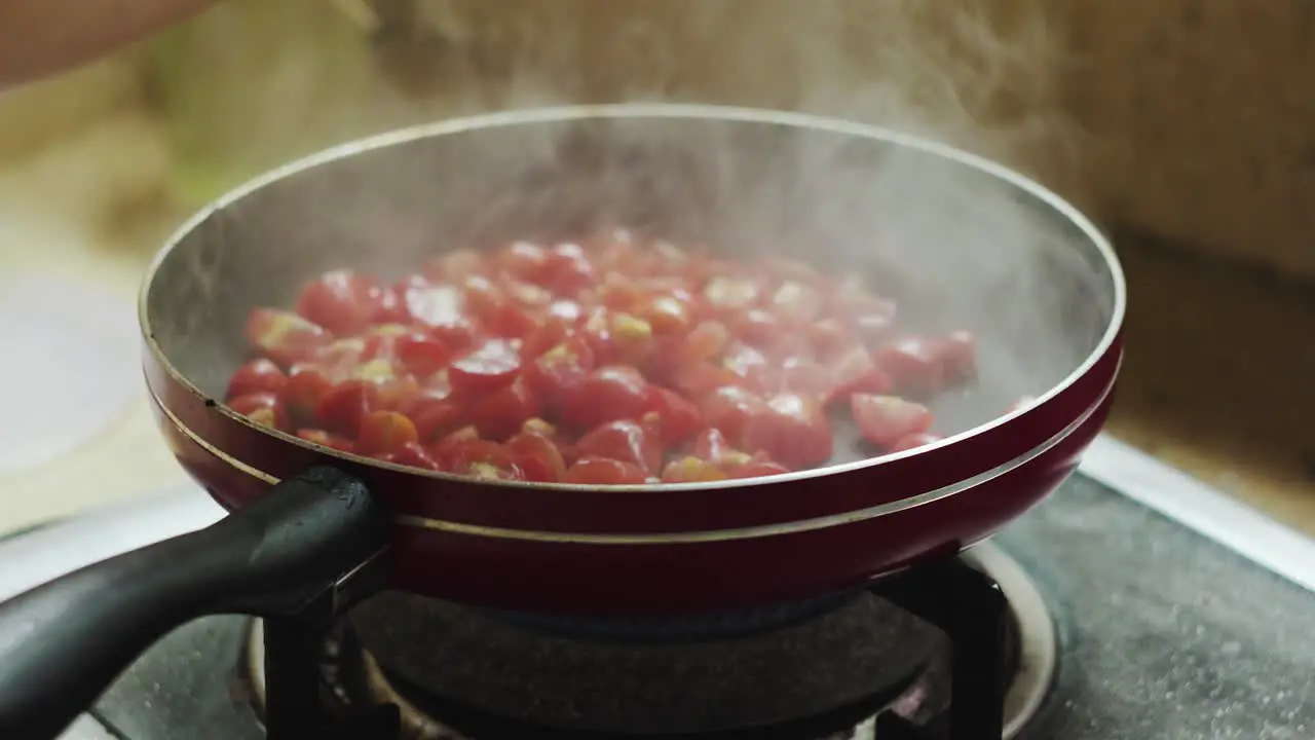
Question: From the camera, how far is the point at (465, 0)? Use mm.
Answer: 787 mm

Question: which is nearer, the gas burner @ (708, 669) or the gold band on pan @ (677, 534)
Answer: The gold band on pan

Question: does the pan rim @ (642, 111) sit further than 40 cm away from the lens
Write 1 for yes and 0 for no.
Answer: 1

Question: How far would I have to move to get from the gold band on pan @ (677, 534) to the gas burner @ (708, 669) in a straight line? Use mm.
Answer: 96 mm

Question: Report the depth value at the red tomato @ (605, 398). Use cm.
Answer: 51.3 cm

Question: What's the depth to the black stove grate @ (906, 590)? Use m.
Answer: 0.455 m

